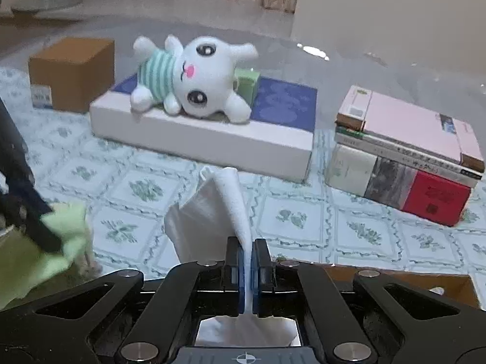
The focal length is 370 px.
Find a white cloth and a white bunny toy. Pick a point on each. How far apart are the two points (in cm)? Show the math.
White cloth: at (198, 228), depth ≈ 15.8 cm
White bunny toy: at (193, 79), depth ≈ 50.6 cm
Difference across the image ≈ 15.5 cm
Depth difference = 50.6 - 15.8 = 34.8 cm
Total distance = √(difference across the image² + depth difference²) = √(15.5² + 34.8²) = 38.1 cm
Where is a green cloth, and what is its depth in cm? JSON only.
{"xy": [2, 268], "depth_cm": 21.5}
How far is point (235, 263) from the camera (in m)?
0.108
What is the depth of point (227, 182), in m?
0.138
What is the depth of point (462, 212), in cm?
50.9
